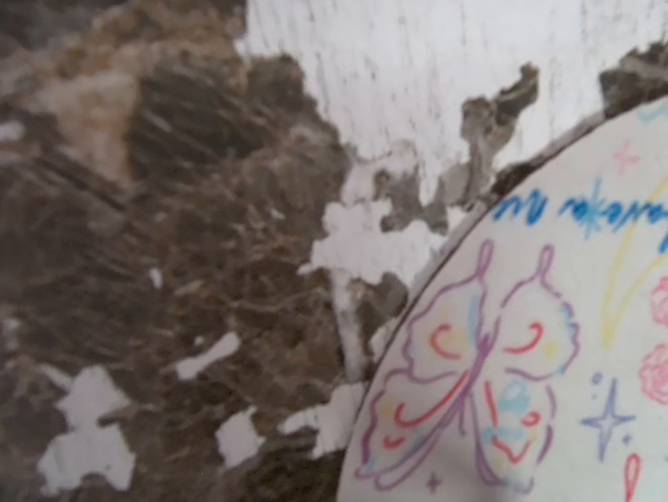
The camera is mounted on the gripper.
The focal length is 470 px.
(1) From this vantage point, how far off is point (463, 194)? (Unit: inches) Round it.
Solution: 3
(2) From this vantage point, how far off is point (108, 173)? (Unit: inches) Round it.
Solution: 3
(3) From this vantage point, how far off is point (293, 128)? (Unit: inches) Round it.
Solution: 3
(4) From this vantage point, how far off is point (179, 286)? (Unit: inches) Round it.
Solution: 3
